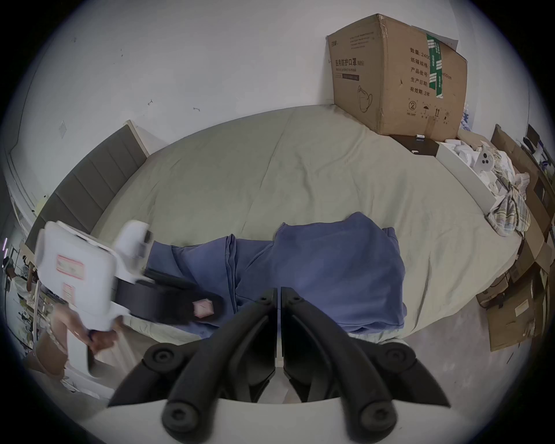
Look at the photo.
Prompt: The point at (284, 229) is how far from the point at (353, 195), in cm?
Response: Estimated: 16.8 centimetres.

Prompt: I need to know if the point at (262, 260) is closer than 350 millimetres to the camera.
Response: Yes.

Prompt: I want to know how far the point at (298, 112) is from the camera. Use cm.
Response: Close to 78.1 centimetres.

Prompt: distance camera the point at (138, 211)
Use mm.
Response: About 452 millimetres.

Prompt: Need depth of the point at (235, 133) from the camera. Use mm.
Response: The camera is 709 millimetres from the point at (235, 133).

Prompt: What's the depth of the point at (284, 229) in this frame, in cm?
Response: It's about 26.1 centimetres away.

